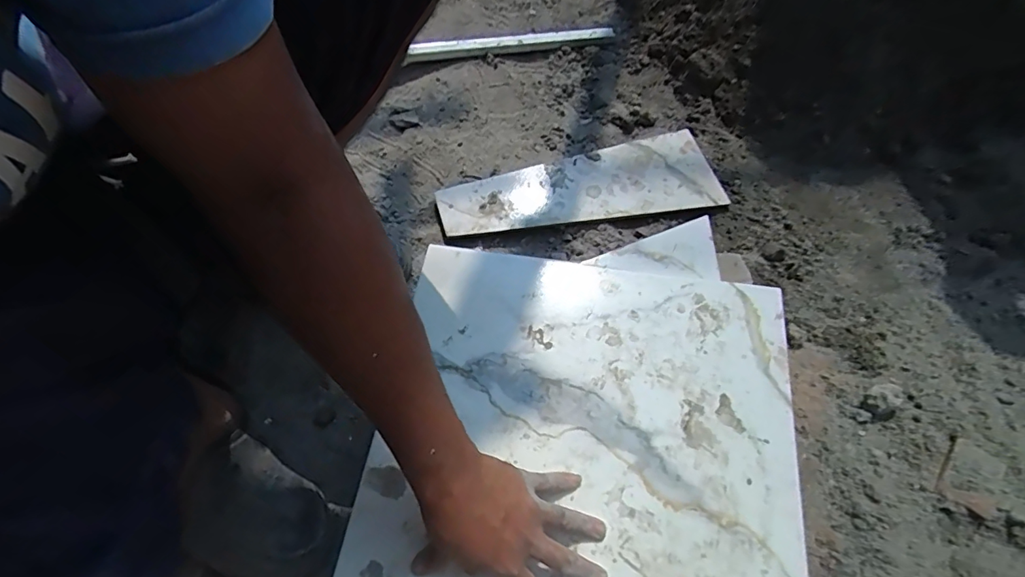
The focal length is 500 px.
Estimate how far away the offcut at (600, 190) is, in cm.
70.8
